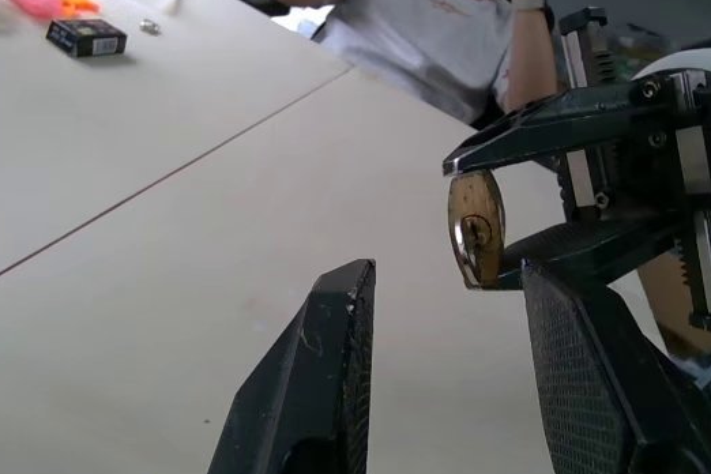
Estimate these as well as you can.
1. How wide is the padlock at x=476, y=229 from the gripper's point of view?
0.012 m
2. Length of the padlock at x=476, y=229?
0.025 m
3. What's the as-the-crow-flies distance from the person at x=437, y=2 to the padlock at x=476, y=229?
0.973 m
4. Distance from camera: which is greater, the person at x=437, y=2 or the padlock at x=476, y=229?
the person
